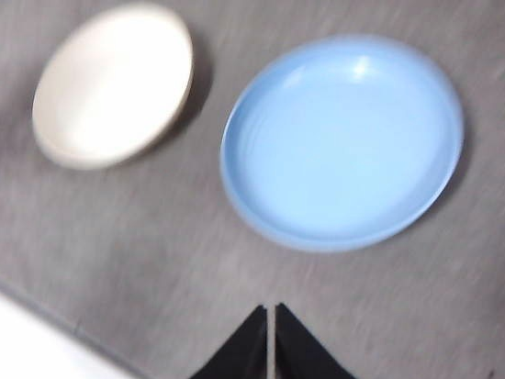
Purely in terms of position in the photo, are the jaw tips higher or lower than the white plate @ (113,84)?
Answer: In the photo, the jaw tips appear lower than the white plate @ (113,84).
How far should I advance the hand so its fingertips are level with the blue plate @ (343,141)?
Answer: 26.1 cm from the fingertips.
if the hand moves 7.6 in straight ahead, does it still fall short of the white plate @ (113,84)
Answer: yes
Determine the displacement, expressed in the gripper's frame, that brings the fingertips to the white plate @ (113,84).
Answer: Move 17.6 cm to the left, 4.4 cm up and 39.0 cm forward.
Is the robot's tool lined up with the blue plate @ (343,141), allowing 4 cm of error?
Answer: no
